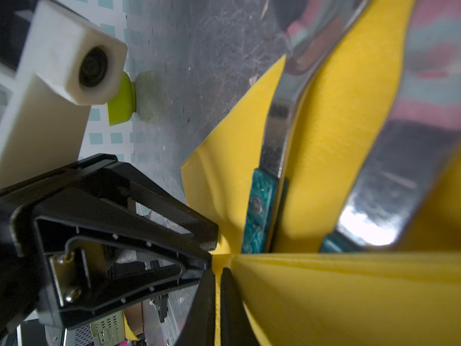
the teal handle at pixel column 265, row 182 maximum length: 3 centimeters.
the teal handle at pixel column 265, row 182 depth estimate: 7 centimeters.
